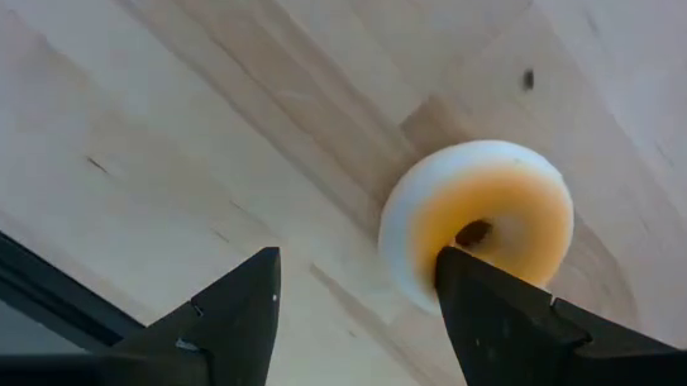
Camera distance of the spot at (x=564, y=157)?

approximately 10.7cm

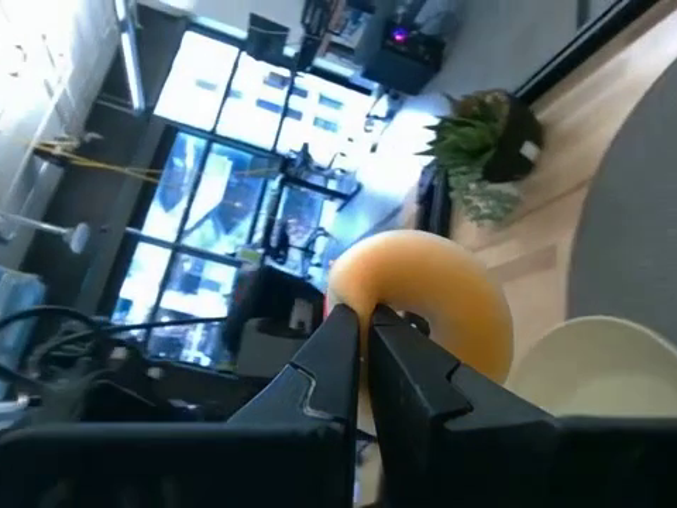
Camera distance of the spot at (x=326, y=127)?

approximately 464.5cm

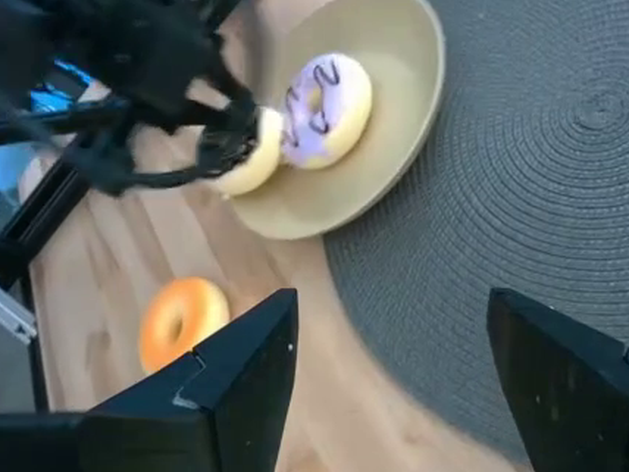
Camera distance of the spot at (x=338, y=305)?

approximately 30.5cm

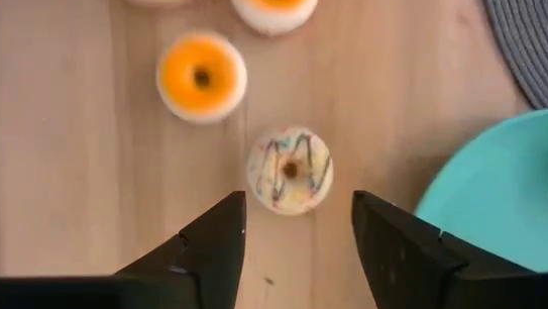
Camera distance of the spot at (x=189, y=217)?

approximately 18.5cm

